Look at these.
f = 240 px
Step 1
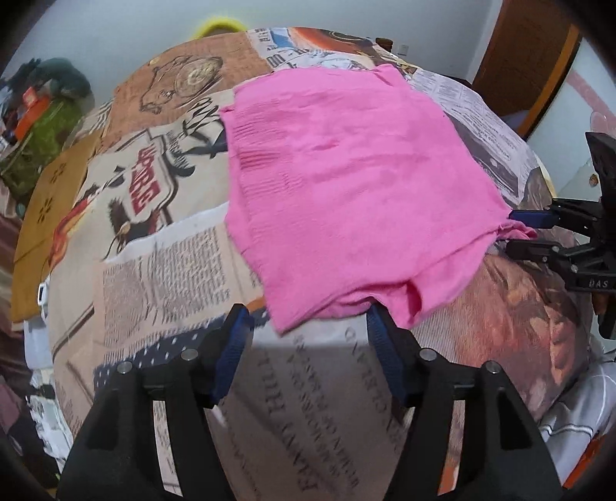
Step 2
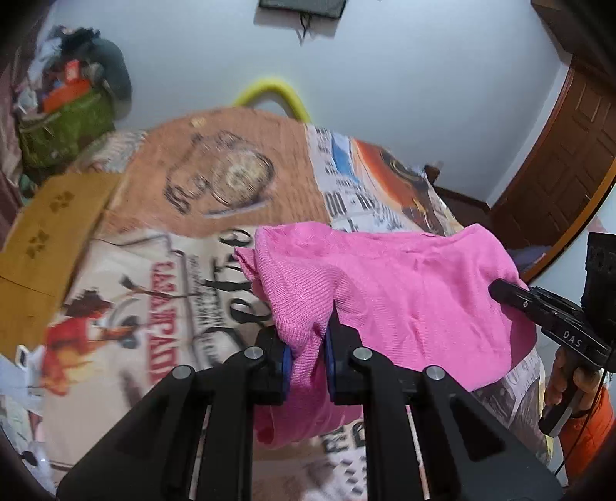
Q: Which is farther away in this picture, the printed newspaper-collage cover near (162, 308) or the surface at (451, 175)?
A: The surface at (451, 175) lies farther out.
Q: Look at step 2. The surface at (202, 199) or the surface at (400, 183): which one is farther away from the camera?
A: Probably the surface at (400, 183).
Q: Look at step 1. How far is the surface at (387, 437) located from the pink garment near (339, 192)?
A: Around 15.9 cm.
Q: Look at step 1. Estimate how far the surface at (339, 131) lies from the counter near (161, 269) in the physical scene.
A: It comes to 21.1 cm.
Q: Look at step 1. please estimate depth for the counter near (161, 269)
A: About 16.5 cm.
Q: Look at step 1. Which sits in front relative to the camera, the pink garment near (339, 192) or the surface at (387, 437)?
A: the surface at (387, 437)
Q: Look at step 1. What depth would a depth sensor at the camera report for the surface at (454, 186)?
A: 18.4 cm.
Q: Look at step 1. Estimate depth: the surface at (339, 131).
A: I'd say 21.9 cm.
